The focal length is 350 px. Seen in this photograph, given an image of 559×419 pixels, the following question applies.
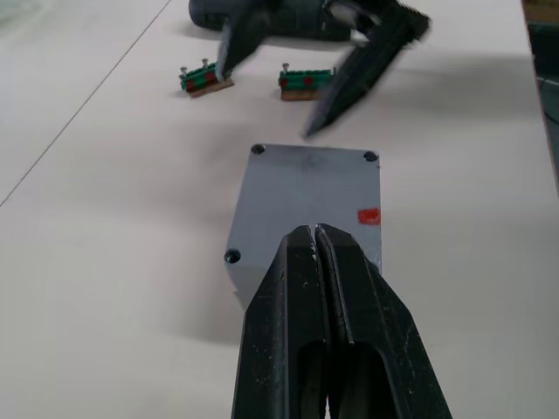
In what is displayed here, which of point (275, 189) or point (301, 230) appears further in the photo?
point (275, 189)

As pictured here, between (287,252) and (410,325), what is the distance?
0.092 ft

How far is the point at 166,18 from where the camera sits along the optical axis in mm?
395

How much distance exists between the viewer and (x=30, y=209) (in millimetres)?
260

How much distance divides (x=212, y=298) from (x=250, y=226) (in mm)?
69

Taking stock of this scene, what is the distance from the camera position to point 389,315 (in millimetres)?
63

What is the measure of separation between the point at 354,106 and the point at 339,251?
0.387 ft

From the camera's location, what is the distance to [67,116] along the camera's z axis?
31.5 cm

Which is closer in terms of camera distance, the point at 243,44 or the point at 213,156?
the point at 243,44

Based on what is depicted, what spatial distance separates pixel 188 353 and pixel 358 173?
0.134m

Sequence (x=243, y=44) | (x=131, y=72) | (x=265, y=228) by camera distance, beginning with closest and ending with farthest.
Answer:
(x=265, y=228) < (x=243, y=44) < (x=131, y=72)

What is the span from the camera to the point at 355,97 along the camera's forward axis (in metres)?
0.169

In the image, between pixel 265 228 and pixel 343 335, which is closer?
pixel 343 335

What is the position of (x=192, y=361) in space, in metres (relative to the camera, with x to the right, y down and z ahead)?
(-0.047, 0.084, 0.187)

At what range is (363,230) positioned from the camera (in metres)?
0.153

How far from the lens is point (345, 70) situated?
167mm

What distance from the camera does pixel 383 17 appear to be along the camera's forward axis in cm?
17.2

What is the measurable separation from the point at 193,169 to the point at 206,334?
12.6cm

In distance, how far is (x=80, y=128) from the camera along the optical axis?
0.304 meters

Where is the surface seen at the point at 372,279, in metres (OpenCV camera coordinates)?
(0.019, 0.014, 0.068)

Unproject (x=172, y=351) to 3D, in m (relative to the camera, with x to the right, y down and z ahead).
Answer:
(-0.059, 0.080, 0.191)

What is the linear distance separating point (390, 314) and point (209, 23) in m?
0.374

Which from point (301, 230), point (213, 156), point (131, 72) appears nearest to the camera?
point (301, 230)
